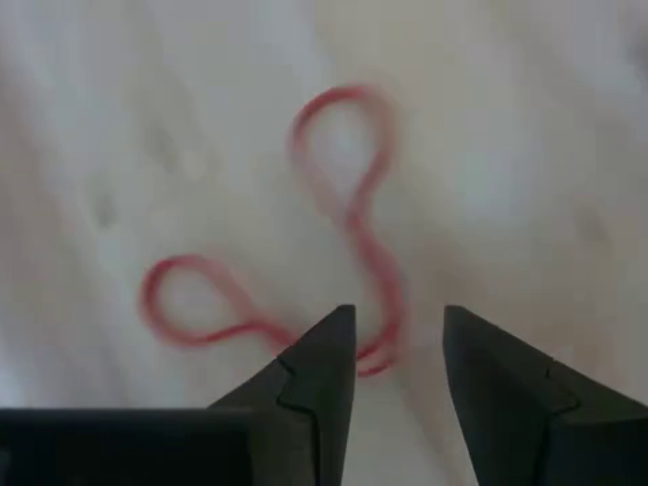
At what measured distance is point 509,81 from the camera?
11.9 cm

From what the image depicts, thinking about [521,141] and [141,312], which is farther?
[141,312]

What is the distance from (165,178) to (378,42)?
3.02 inches

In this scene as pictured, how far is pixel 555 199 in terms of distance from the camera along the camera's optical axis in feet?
0.377

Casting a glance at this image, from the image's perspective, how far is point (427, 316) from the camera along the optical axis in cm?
12.0

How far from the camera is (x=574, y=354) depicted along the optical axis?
112 millimetres

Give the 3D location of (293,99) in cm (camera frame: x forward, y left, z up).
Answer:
(13.2, 0.9, 4.3)

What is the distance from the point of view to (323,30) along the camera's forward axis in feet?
0.431

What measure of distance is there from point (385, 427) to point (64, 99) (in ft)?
0.471

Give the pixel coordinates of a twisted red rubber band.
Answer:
[339,215]

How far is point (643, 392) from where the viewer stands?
0.353ft

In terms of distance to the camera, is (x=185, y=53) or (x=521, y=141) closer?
(x=521, y=141)

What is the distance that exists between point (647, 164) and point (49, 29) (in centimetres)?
18.8

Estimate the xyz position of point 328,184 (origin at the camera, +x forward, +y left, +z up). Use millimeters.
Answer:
(128, -2, 17)

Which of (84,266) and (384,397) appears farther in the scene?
(84,266)

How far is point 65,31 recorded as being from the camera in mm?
149

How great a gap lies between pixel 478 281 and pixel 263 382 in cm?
7.4

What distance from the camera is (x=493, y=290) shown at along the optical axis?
117mm
